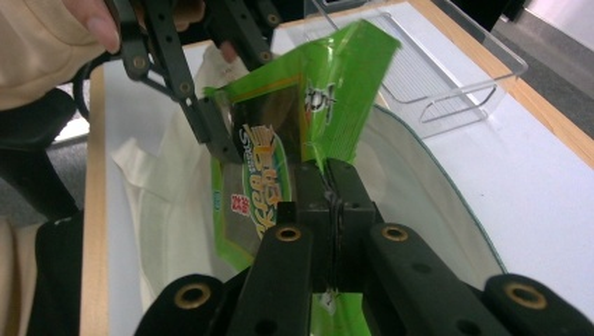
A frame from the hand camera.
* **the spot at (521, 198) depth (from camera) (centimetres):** 31
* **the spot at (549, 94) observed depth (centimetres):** 129
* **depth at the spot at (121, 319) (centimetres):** 26
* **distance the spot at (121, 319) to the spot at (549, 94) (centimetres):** 167
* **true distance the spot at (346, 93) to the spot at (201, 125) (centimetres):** 10
